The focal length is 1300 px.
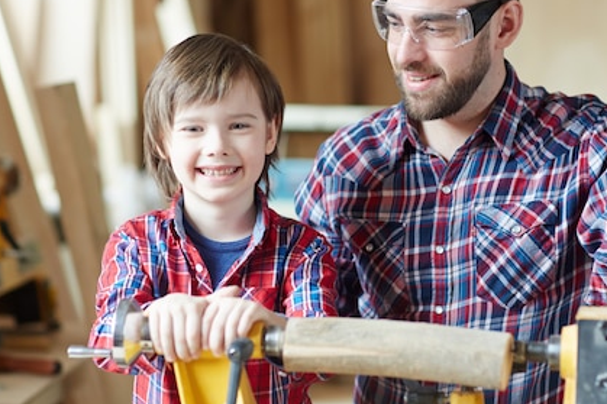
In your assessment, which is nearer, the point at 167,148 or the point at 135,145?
the point at 167,148

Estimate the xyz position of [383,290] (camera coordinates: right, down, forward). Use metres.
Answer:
(0.14, 0.15, 2.26)

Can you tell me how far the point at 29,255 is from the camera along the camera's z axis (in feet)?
11.0

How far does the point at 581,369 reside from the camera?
4.81ft

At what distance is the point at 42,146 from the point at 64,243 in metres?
0.35

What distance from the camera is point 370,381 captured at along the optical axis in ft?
7.67

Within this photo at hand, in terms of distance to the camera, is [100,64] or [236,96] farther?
[100,64]

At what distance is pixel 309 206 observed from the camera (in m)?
2.31

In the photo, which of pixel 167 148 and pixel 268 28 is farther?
pixel 268 28

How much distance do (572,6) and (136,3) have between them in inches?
64.4

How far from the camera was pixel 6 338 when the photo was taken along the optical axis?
131 inches

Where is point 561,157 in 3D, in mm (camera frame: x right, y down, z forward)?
(435, -76, 2181)

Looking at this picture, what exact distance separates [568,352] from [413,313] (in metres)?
0.78

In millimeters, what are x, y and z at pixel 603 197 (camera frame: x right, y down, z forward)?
(484, -7, 2087)

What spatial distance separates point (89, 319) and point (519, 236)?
173 centimetres

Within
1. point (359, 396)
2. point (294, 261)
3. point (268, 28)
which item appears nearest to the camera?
point (294, 261)

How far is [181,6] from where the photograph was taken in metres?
4.85

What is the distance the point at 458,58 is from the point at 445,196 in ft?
0.81

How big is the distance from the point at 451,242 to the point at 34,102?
1994 mm

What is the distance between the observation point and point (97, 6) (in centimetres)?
429

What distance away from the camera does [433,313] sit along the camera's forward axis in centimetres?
223

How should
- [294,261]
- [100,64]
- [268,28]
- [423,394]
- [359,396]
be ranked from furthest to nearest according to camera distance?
[268,28]
[100,64]
[359,396]
[294,261]
[423,394]

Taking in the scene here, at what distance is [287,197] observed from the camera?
14.4 ft
